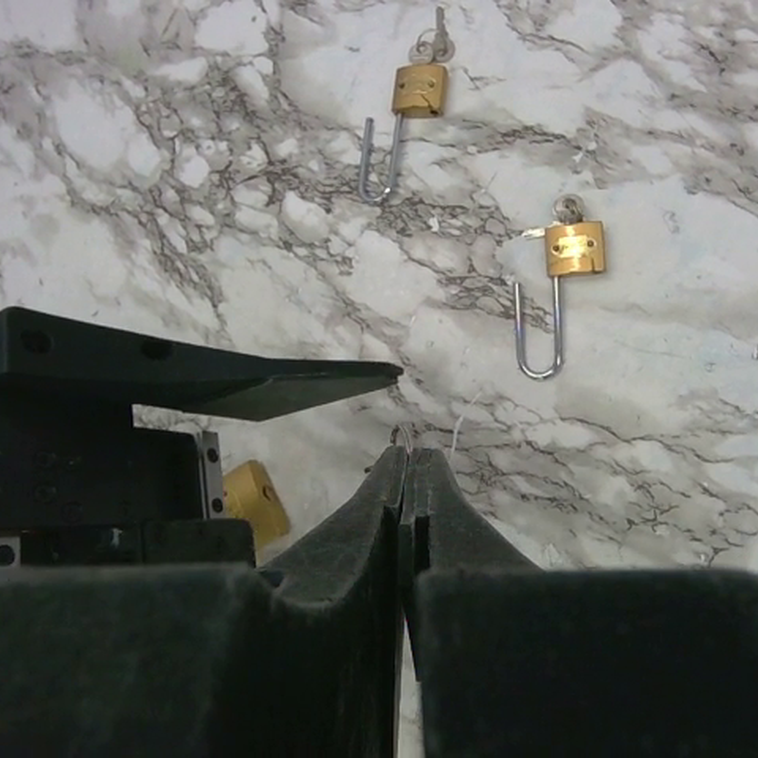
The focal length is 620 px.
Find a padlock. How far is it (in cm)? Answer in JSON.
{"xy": [422, 82], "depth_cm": 35.2}
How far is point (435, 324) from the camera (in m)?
0.35
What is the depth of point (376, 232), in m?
0.36
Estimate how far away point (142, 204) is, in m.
0.41
